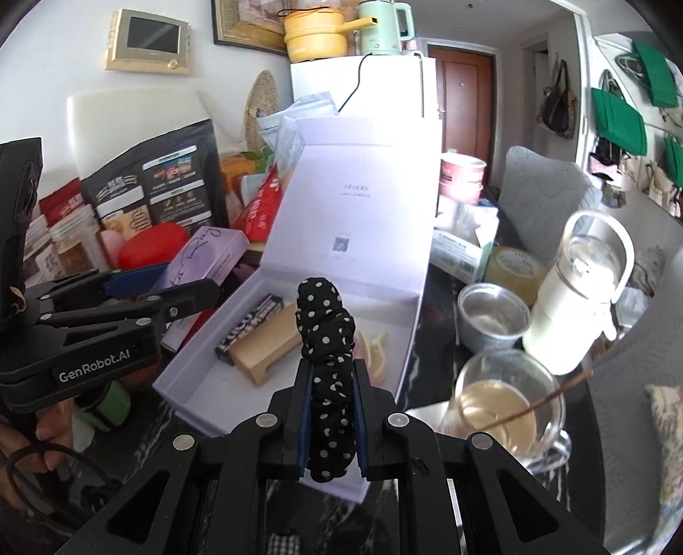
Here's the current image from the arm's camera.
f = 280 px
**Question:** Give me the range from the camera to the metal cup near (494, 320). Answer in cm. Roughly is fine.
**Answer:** I'd say 33 cm.

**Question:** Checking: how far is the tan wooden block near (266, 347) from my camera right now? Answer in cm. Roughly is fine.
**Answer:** 28 cm or so.

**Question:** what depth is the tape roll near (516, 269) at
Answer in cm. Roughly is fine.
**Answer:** 38 cm.

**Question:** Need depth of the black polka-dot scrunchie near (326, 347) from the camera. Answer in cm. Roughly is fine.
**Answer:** Maybe 11 cm.

